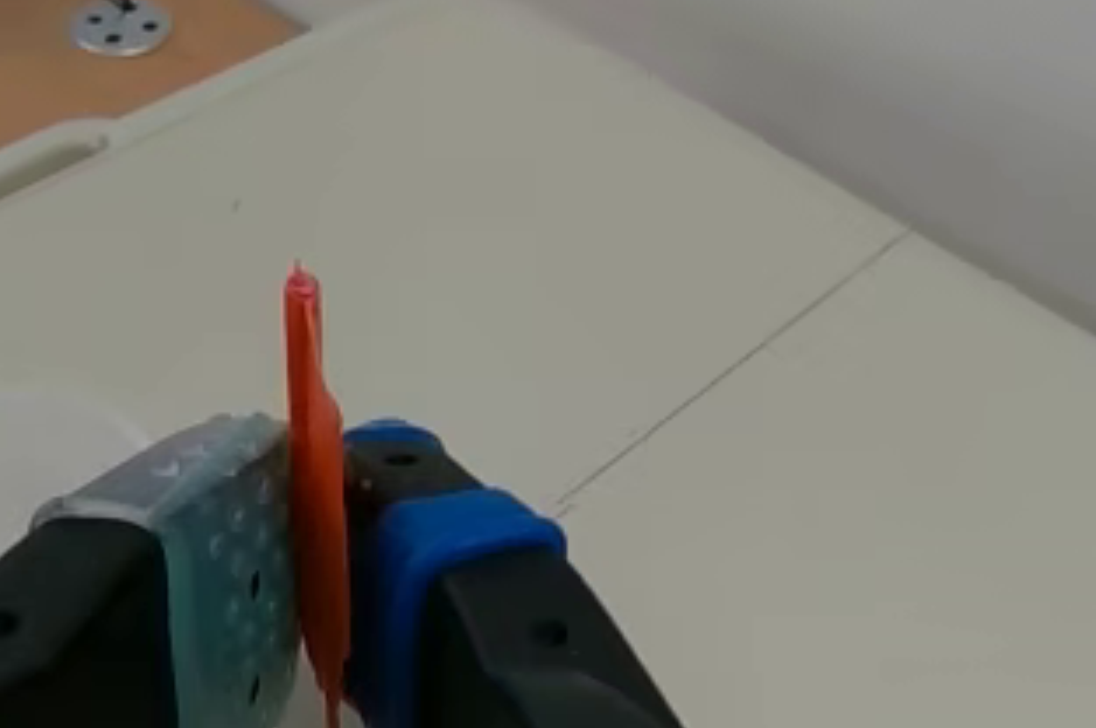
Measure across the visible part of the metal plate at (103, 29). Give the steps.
Physical size: about 7.3 cm
Opposite edges: (71, 28), (169, 28)
Apparent size = 169 - 71 = 98 px
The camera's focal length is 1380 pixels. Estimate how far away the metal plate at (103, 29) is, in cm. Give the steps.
Distance from the camera = focal length * physical size / apparent size = 1380 * 7.3 / 98 = 102.8 cm
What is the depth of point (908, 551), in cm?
46.6
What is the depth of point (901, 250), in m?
0.567
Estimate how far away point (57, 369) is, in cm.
50.1
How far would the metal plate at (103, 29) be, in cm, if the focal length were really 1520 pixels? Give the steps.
Distance from the camera = focal length * physical size / apparent size = 1520 * 7.3 / 98 = 113.2 cm
